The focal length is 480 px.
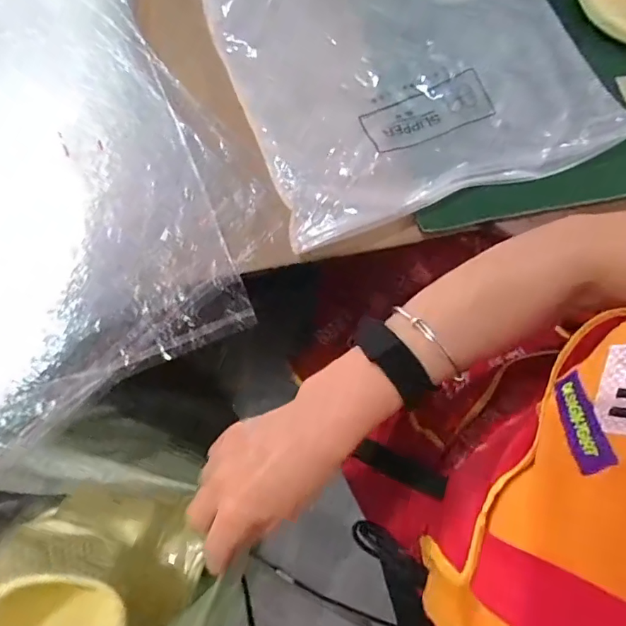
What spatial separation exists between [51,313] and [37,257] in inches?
1.92

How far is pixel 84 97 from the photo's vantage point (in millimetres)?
392

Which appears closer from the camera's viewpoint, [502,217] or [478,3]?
[502,217]

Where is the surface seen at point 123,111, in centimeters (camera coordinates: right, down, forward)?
(-16.9, -18.1, 40.3)

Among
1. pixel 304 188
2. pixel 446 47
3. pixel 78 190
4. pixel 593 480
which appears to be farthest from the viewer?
pixel 446 47

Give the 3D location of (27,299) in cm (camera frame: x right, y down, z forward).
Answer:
(-22.1, -1.2, 36.0)

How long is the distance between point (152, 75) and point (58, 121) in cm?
9.6

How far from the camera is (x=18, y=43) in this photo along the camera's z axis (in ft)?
1.288

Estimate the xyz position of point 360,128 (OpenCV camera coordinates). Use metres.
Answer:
(0.046, -0.182, 0.454)

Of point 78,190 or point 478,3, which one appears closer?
point 78,190

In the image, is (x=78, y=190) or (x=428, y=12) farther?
(x=428, y=12)

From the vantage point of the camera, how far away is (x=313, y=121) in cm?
44.6

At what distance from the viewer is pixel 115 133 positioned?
395 mm

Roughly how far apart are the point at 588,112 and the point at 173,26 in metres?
0.438

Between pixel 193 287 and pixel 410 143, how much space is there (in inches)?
9.62

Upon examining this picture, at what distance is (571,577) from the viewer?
7.21 inches

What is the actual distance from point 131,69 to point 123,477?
346 mm

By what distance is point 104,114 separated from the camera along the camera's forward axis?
1.301 feet

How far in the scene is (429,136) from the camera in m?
0.447

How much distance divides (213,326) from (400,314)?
168mm

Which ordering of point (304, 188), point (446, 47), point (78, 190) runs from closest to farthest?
point (78, 190), point (304, 188), point (446, 47)

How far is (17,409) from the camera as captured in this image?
0.344 meters

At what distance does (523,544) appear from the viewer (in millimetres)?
204
